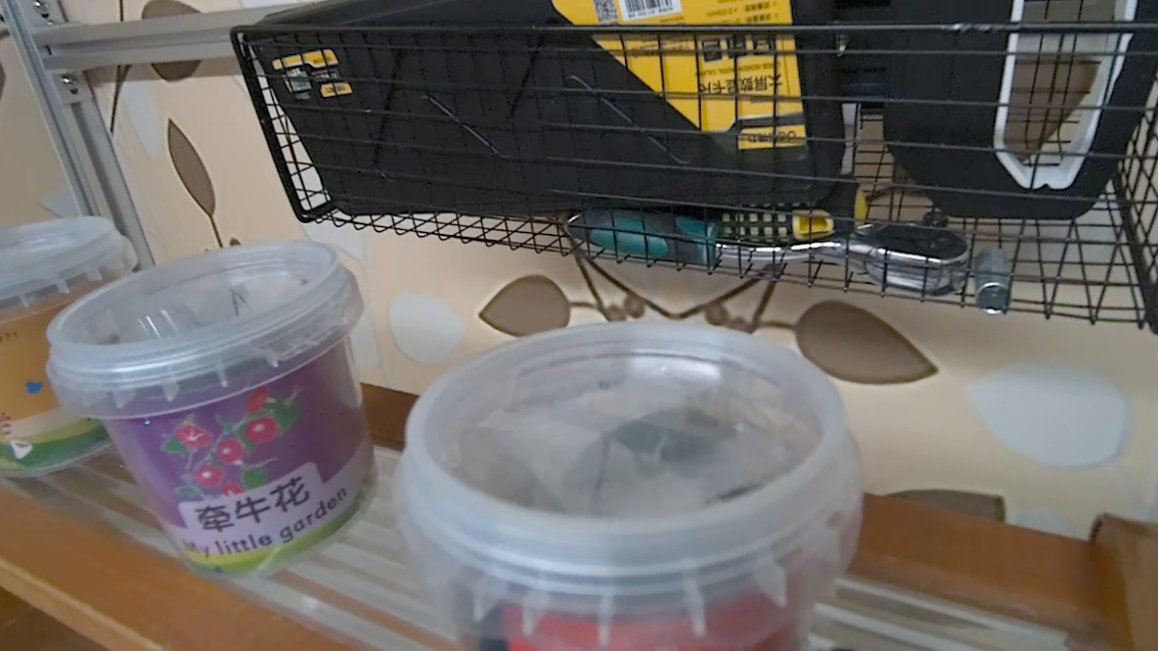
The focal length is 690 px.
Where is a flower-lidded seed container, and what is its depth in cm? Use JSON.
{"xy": [202, 352], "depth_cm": 15.3}
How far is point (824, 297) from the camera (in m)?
0.42
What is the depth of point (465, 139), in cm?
28.0
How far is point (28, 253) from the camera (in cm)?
22.1
